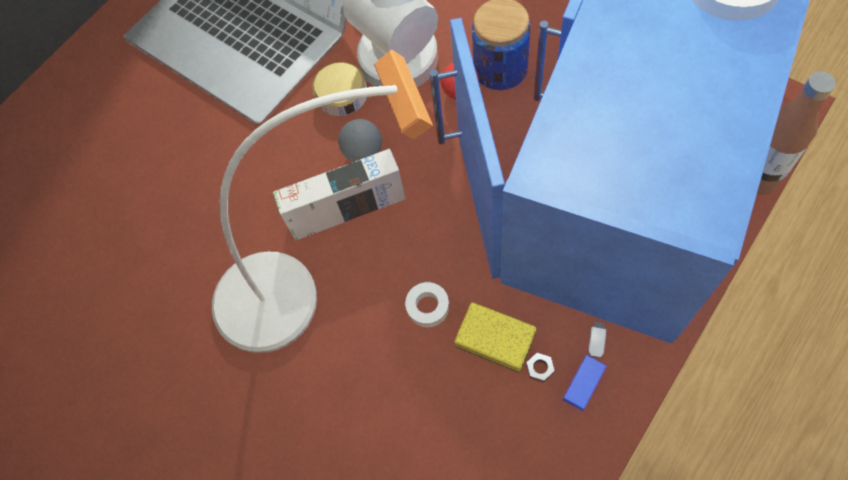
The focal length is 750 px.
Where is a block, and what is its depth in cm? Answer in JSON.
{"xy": [584, 383], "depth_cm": 97.3}
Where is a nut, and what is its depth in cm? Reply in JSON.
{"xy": [542, 360], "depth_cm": 99.5}
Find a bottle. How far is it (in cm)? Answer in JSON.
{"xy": [794, 130], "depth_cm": 94.0}
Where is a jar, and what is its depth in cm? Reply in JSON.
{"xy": [501, 44], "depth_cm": 108.7}
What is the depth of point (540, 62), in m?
1.025
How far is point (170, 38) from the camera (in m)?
1.277
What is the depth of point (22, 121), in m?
1.245
